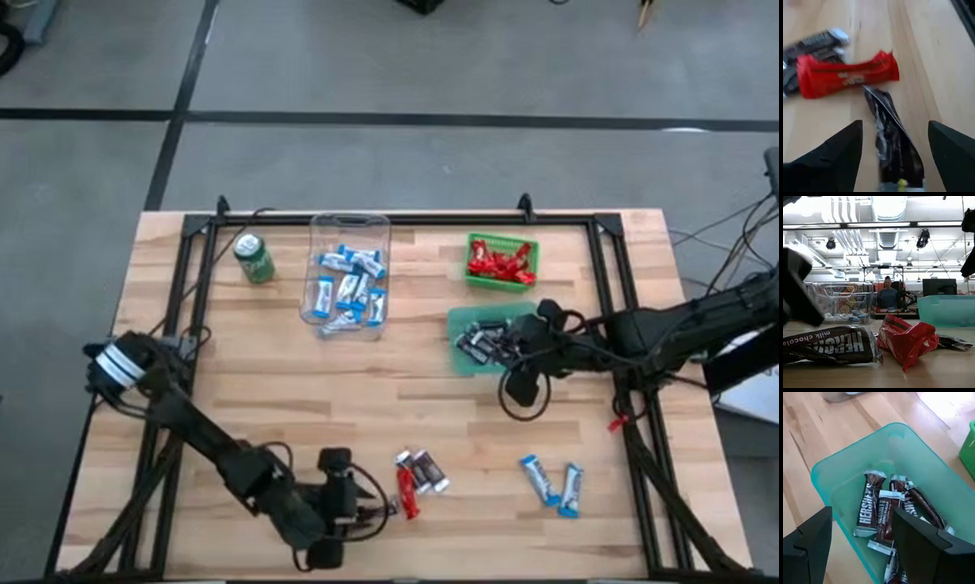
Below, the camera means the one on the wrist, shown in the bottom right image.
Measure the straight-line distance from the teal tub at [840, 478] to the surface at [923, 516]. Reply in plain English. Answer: The segment joining the teal tub at [840, 478] and the surface at [923, 516] has a length of 11.6 cm.
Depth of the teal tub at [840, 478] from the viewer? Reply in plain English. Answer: The distance from the camera to the teal tub at [840, 478] is 23.2 cm.
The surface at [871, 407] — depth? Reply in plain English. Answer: The picture puts the surface at [871, 407] at a depth of 30.0 cm.
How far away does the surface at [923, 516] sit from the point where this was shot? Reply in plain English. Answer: The distance between the lens and the surface at [923, 516] is 22.0 cm.
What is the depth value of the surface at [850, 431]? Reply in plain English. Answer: The z-distance from the camera to the surface at [850, 431] is 27.4 cm.
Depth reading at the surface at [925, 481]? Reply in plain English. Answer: From where the picture was taken, the surface at [925, 481] is about 22.5 cm away.
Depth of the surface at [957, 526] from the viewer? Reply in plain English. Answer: The surface at [957, 526] appears at a camera distance of 21.6 cm.
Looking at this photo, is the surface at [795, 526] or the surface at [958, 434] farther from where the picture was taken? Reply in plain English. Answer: Between the surface at [795, 526] and the surface at [958, 434], the greater distance from the camera belongs to the surface at [958, 434].
